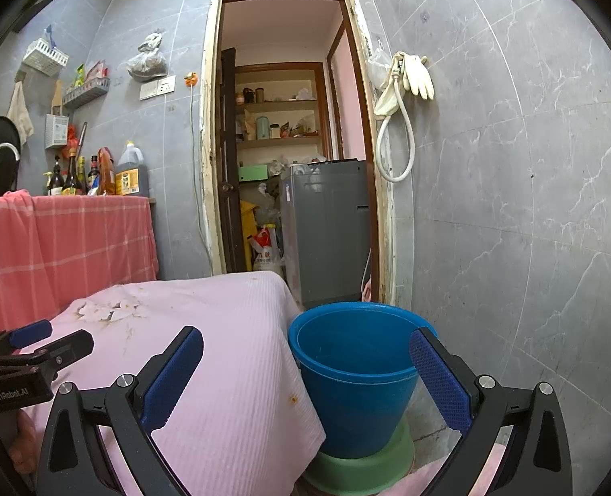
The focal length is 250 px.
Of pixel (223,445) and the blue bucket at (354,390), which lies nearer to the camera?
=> Pixel (223,445) is closest.
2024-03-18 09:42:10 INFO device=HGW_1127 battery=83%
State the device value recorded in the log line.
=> HGW_1127
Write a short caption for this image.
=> Gripper's view of a tiled household room
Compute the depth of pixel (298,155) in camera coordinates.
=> Estimated at 2186 mm.
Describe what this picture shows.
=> Black gripper jaws with blue pads reach into a grey-tiled room with cloth-covered surfaces, bottles, a big tub on a green base, and a doorway leading to shelves and a grey appliance.
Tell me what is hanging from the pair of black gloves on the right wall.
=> The gloves are white; a pale hose hangs by them.
